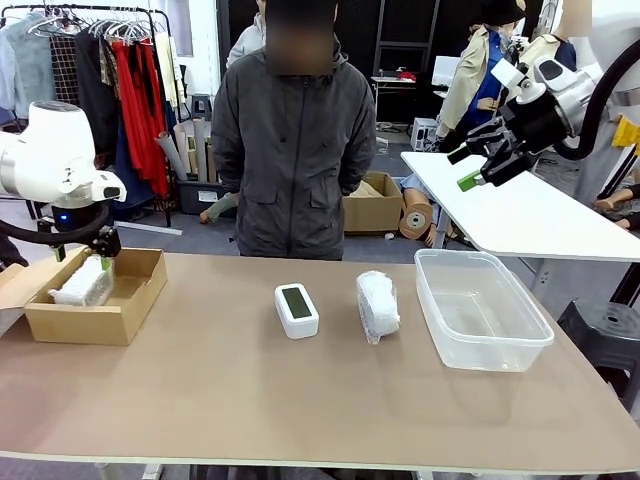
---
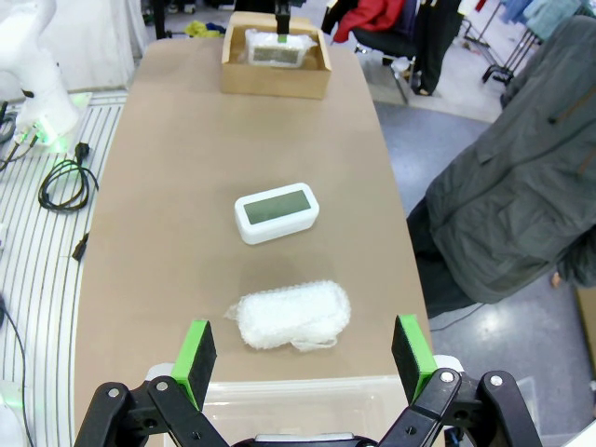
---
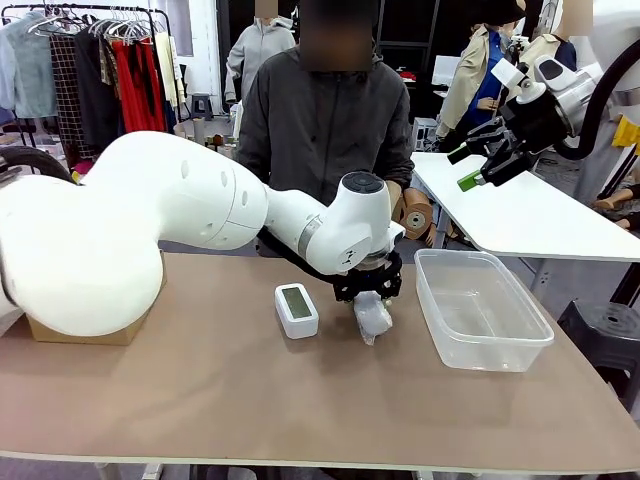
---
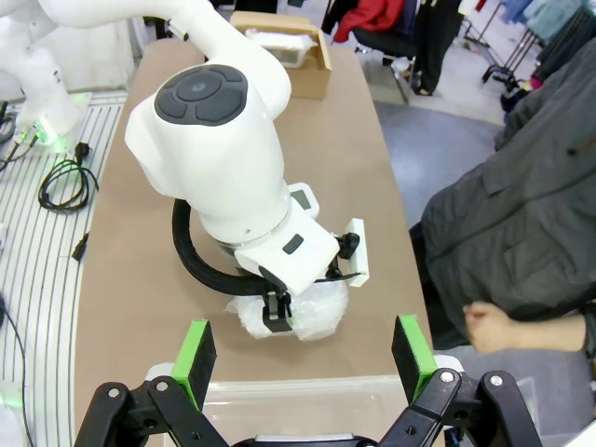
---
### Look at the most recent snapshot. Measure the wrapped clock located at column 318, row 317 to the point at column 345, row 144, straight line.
I get 40.8 cm.

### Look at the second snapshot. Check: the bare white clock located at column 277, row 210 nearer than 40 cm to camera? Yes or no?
No.

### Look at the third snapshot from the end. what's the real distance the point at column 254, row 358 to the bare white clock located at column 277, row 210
Close to 24.0 cm.

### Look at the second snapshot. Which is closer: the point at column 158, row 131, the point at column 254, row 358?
Looks like the point at column 254, row 358.

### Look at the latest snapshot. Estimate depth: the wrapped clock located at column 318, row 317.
The camera is 45.1 cm from the wrapped clock located at column 318, row 317.

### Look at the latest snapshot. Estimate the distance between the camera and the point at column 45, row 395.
About 48.1 cm from the camera.

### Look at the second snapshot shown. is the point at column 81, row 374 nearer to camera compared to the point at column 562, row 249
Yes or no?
Yes.

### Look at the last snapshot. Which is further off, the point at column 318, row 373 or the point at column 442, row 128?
It would be the point at column 442, row 128.

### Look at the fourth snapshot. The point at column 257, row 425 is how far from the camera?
Its depth is about 43.5 cm.

